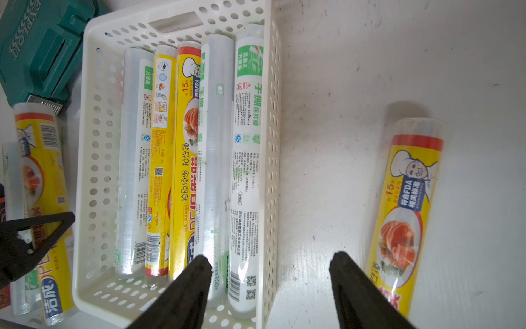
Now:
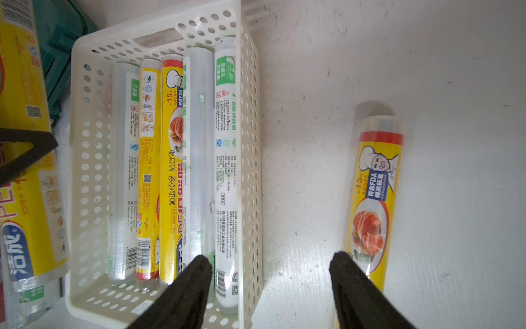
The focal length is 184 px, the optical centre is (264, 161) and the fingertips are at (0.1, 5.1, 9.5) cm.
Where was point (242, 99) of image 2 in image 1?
[267, 93]
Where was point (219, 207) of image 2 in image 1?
[235, 206]
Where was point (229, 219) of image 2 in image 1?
[246, 220]
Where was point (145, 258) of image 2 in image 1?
[154, 254]
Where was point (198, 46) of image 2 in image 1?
[218, 33]
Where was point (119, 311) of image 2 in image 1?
[127, 308]
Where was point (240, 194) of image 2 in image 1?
[263, 195]
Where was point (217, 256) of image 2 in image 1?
[231, 258]
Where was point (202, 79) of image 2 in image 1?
[221, 69]
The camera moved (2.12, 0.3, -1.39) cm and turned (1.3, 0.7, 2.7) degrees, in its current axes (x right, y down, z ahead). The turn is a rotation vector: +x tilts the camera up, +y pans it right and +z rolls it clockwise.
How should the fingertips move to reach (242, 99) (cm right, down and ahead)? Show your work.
In image 1: (267, 93)
Lens distortion: small
With the camera's turn undone = (267, 93) rotated by (-1.3, -0.7, -2.7) degrees = (262, 98)
Parallax in x = 262 - 242 = 20 px
Pixels from centre = 262 - 264 = -2 px
Depth = (focal length * move right - pixels from centre * move ahead) / parallax = (184 * 2.12 - (-2) * (-1.39)) / 20 = (390.08 - 2.78) / 20 = 387.3 / 20 = 19.4 cm
Right of the camera: about -2.4 cm
Down from the camera: about -6.1 cm
From the fingertips = (right, down, depth) - fingertips = (-2.4, -6.1, 19.4) - (0.1, 5.1, 9.5) = (-2.5, -11.2, 9.9) cm
If I closed now, would that point be between the fingertips? no
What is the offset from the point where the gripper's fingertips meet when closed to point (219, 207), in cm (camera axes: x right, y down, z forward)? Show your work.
In image 1: (235, 206)
Lens distortion: small
With the camera's turn undone = (235, 206) rotated by (-1.3, -0.7, -2.7) degrees = (235, 212)
Parallax in x = 235 - 219 = 16 px
Pixels from centre = 235 - 264 = -29 px
Depth = (focal length * move right - pixels from centre * move ahead) / parallax = (184 * 2.12 - (-29) * (-1.39)) / 16 = (390.08 - 40.31) / 16 = 349.77 / 16 = 21.9 cm
Right of the camera: about -5.4 cm
Down from the camera: about 5.1 cm
From the fingertips = (right, down, depth) - fingertips = (-5.4, 5.1, 21.9) - (0.1, 5.1, 9.5) = (-5.5, 0.0, 12.4) cm
If I closed now, would that point be between the fingertips? no
